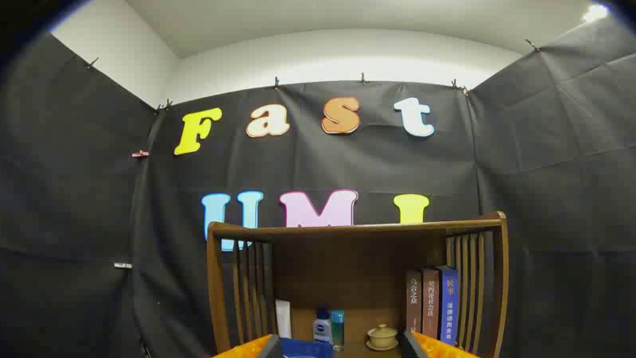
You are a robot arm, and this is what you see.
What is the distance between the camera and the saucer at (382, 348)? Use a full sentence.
From the lens, the saucer at (382, 348) is about 52.3 centimeters away.
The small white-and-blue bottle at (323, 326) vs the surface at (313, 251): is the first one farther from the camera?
Nope.
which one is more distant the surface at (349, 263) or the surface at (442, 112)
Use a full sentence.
Between the surface at (349, 263) and the surface at (442, 112), the one lying at greater depth is the surface at (442, 112).
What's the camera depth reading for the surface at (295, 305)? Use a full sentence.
The z-distance from the camera to the surface at (295, 305) is 70.0 centimeters.
